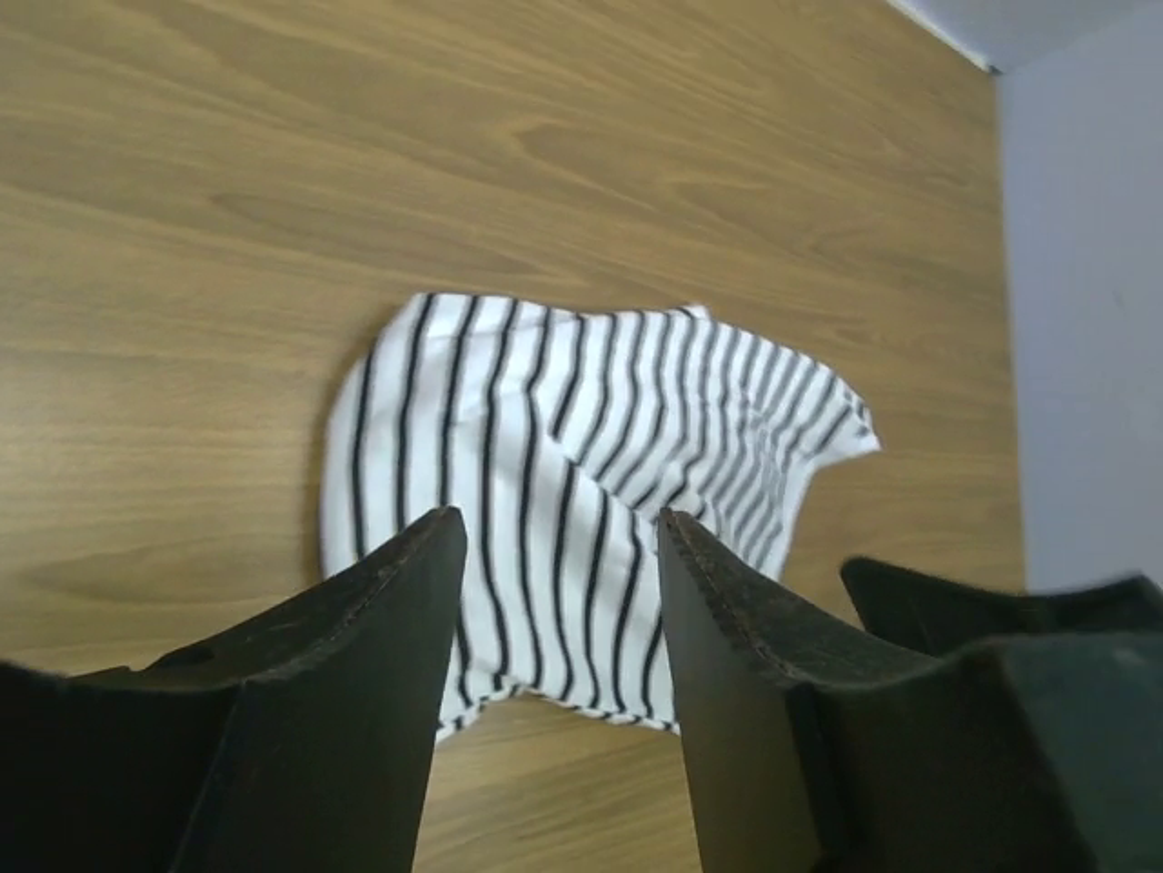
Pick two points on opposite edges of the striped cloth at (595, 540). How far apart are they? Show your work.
Actual span ≈ 20.6 cm
Opposite edges: (586, 714), (608, 313)
Apparent span = √((608 − 586)² + (714 − 313)²) = 402 px
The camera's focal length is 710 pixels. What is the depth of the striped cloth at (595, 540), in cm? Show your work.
Distance = focal length × actual span ÷ apparent span = 710 × 20.6 ÷ 402 = 36.4 cm
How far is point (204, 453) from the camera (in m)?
0.275
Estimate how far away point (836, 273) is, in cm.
52.5
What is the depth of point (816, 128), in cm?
52.5
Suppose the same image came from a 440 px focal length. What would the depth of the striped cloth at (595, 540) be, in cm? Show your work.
Distance = focal length × actual span ÷ apparent span = 440 × 20.6 ÷ 402 = 22.5 cm
